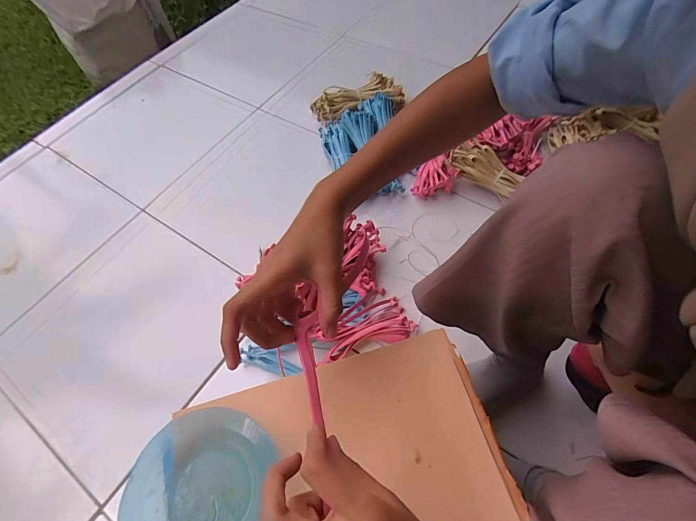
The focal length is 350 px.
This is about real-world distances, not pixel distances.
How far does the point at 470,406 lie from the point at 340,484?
0.548ft

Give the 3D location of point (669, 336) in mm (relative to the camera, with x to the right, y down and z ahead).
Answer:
(275, 65, 298)

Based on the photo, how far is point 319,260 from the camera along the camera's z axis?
0.264 meters

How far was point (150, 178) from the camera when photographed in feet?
3.553

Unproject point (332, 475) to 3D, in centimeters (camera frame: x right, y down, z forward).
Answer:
(-0.9, 12.4, 20.2)

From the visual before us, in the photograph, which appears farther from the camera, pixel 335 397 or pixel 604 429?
pixel 335 397

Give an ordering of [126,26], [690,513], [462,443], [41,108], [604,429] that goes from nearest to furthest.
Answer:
[690,513]
[604,429]
[462,443]
[126,26]
[41,108]

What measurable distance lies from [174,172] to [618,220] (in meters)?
1.161

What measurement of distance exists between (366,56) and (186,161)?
69.8cm

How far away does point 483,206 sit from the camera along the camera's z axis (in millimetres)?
701

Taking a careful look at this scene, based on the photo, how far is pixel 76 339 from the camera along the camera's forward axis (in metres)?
0.728

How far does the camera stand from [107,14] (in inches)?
42.07

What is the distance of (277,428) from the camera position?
1.082ft

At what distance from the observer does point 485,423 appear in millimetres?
315

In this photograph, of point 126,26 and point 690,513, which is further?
point 126,26

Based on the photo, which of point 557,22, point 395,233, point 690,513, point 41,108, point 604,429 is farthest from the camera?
point 41,108

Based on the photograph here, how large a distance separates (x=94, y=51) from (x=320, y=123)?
2.961 ft

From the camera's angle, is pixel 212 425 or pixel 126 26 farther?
pixel 126 26

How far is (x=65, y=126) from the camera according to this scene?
2.998 ft

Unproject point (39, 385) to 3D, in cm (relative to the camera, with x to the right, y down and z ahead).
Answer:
(-60.3, 24.5, 68.8)

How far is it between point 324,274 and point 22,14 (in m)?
2.342

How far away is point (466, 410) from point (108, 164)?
1.122 meters

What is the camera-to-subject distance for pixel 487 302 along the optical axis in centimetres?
37.4
